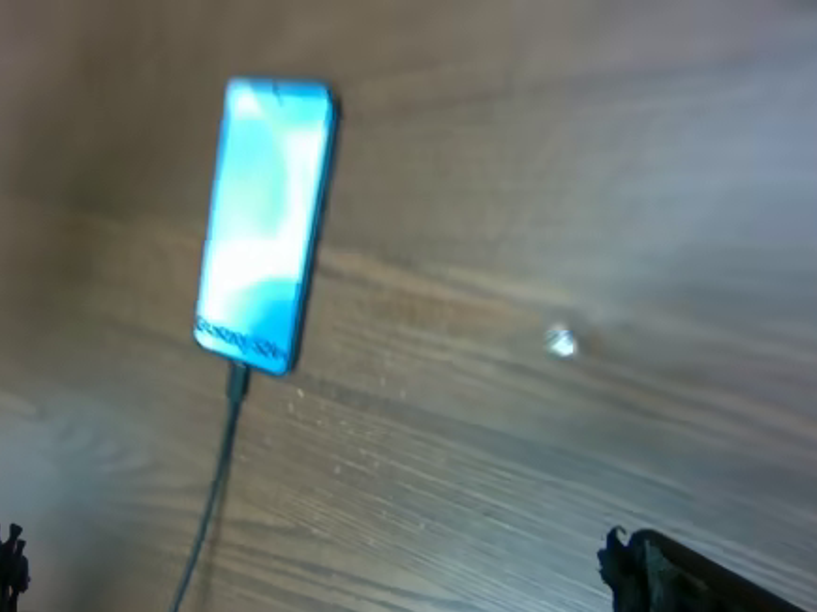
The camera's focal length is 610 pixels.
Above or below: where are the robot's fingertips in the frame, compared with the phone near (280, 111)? Below
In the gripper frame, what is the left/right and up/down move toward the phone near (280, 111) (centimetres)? Left 2.8 centimetres / up 4.4 centimetres
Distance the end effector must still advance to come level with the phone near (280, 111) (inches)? 11.3 inches
